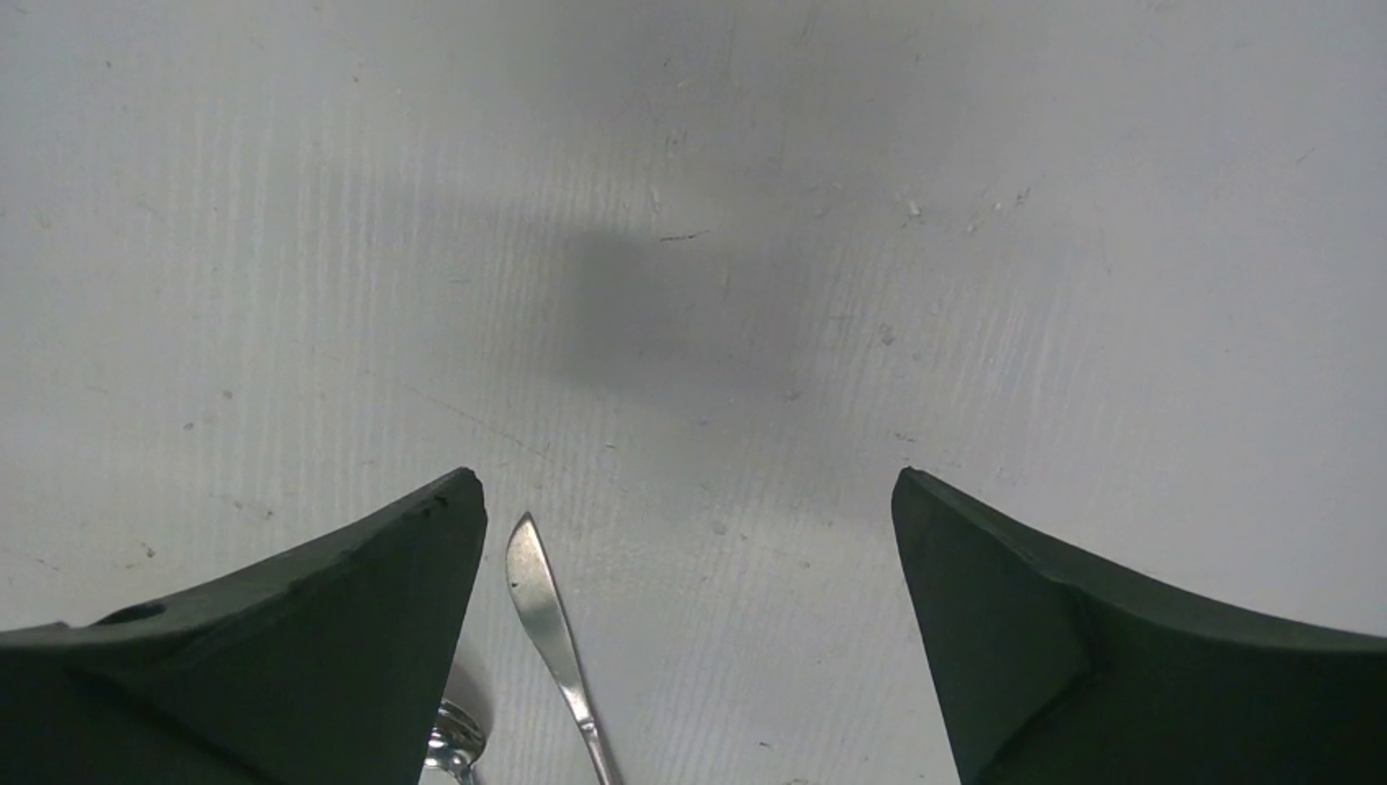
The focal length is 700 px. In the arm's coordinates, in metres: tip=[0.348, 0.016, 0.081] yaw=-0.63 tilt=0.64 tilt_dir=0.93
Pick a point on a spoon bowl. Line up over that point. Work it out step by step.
Spoon bowl: pixel (452, 744)
Going straight down, the gripper lands at: (679, 398)
Error right in the picture ≈ -0.077 m
Error up in the picture ≈ -0.119 m
Picture right, in the arm's axes = (cos(yaw), sin(yaw)) = (cos(-0.63), sin(-0.63)) = (0.808, -0.589)
Picture up, in the arm's axes = (-sin(yaw), cos(yaw)) = (0.589, 0.808)
Move = error right × picture right + error up × picture up = -0.077 × (0.808, -0.589) + (-0.119) × (0.589, 0.808) = (-0.132, -0.051) m
New position = tip + move = (0.348, 0.016) + (-0.132, -0.051) = (0.216, -0.035) m
Distance to move = √((-0.132)² + (-0.051)²) = 0.142 m
Lined up before the move (within 0.02 m)? 0.142 ≥ 0.02, so no
